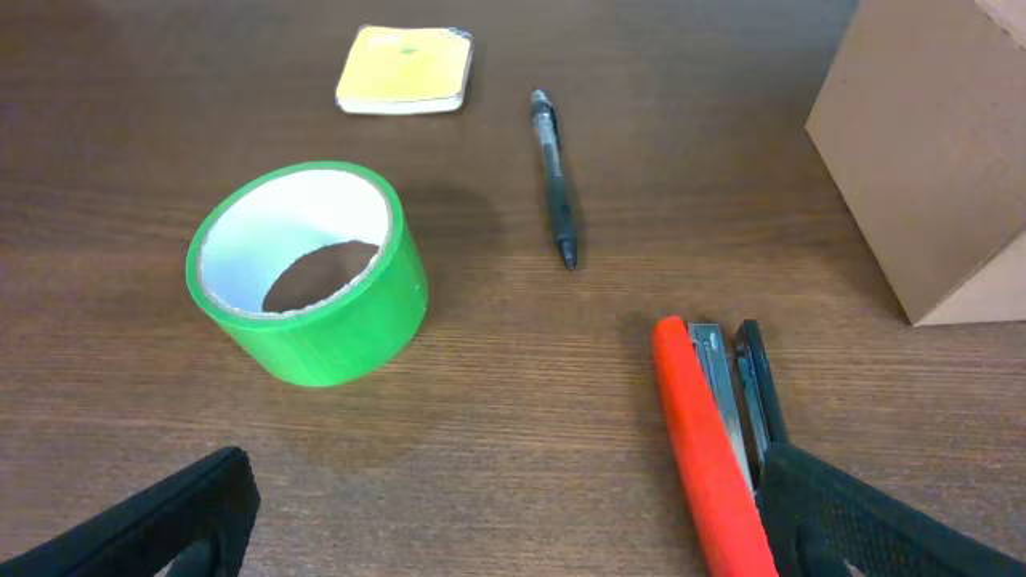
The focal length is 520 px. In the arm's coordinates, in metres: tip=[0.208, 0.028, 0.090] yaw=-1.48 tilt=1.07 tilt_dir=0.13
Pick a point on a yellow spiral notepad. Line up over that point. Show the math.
Yellow spiral notepad: at (407, 63)
Spot straight below the gripper: (536, 560)
Error right in the image ≈ -0.078 m
Error up in the image ≈ 0.298 m
Image right, in the arm's axes = (cos(yaw), sin(yaw)) = (cos(-1.48), sin(-1.48)) = (0.091, -0.996)
Image up, in the arm's axes = (-sin(yaw), cos(yaw)) = (0.996, 0.091)
Move = error right * image right + error up * image up = -0.078 * (0.091, -0.996) + 0.298 * (0.996, 0.091) = (0.290, 0.105) m
Target = tip + move = (0.208, 0.028) + (0.290, 0.105) = (0.498, 0.133) m
Distance to move = sqrt(0.290^2 + 0.105^2) = 0.308 m
Lined up before moving (within 0.02 m)? 0.308 >= 0.02, so no
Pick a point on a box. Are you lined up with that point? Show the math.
Box: at (917, 121)
Spot straight below the gripper: (536, 560)
Error right in the image ≈ 0.162 m
Error up in the image ≈ 0.150 m
Image right, in the arm's axes = (cos(yaw), sin(yaw)) = (cos(-1.48), sin(-1.48)) = (0.091, -0.996)
Image up, in the arm's axes = (-sin(yaw), cos(yaw)) = (0.996, 0.091)
Move = error right * image right + error up * image up = 0.162 * (0.091, -0.996) + 0.150 * (0.996, 0.091) = (0.164, -0.148) m
Target = tip + move = (0.208, 0.028) + (0.164, -0.148) = (0.372, -0.120) m
Distance to move = sqrt(0.164^2 + (-0.148)^2) = 0.221 m
Lined up (within 0.02 m)? 0.221 >= 0.02, so no
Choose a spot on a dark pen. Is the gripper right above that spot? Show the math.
Dark pen: at (542, 112)
Spot straight below the gripper: (536, 560)
Error right in the image ≈ 0.010 m
Error up in the image ≈ 0.240 m
Image right, in the arm's axes = (cos(yaw), sin(yaw)) = (cos(-1.48), sin(-1.48)) = (0.091, -0.996)
Image up, in the arm's axes = (-sin(yaw), cos(yaw)) = (0.996, 0.091)
Move = error right * image right + error up * image up = 0.010 * (0.091, -0.996) + 0.240 * (0.996, 0.091) = (0.240, 0.012) m
Target = tip + move = (0.208, 0.028) + (0.240, 0.012) = (0.448, 0.040) m
Distance to move = sqrt(0.240^2 + 0.012^2) = 0.240 m
Lined up (within 0.02 m)? 0.240 >= 0.02, so no
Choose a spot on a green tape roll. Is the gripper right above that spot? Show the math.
Green tape roll: at (318, 205)
Spot straight below the gripper: (536, 560)
Error right in the image ≈ -0.098 m
Error up in the image ≈ 0.147 m
Image right, in the arm's axes = (cos(yaw), sin(yaw)) = (cos(-1.48), sin(-1.48)) = (0.091, -0.996)
Image up, in the arm's axes = (-sin(yaw), cos(yaw)) = (0.996, 0.091)
Move = error right * image right + error up * image up = -0.098 * (0.091, -0.996) + 0.147 * (0.996, 0.091) = (0.137, 0.111) m
Target = tip + move = (0.208, 0.028) + (0.137, 0.111) = (0.345, 0.139) m
Distance to move = sqrt(0.137^2 + 0.111^2) = 0.176 m
Lined up (within 0.02 m)? 0.176 >= 0.02, so no
